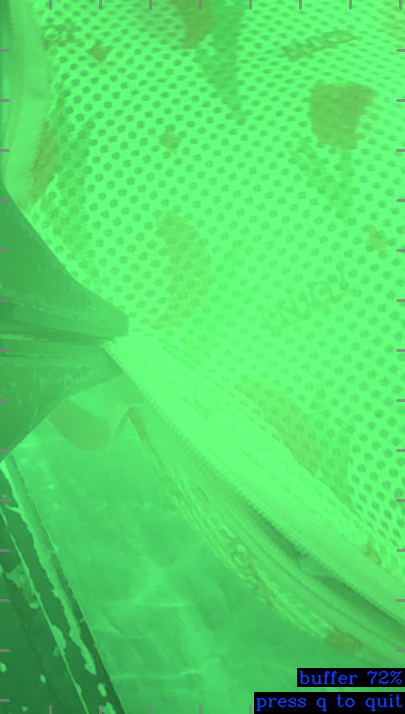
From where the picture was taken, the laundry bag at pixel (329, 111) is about 17.3 cm away.
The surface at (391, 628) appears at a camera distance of 14.6 cm.
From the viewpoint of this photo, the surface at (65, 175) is 17.3 cm away.
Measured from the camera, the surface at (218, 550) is 16.0 cm away.
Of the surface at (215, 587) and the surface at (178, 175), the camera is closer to the surface at (178, 175).
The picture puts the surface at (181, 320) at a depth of 16.3 cm.
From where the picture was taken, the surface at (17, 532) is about 24.2 cm away.
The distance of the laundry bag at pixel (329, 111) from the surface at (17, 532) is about 17.8 cm.
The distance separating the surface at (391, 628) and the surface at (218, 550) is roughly 4.3 cm.
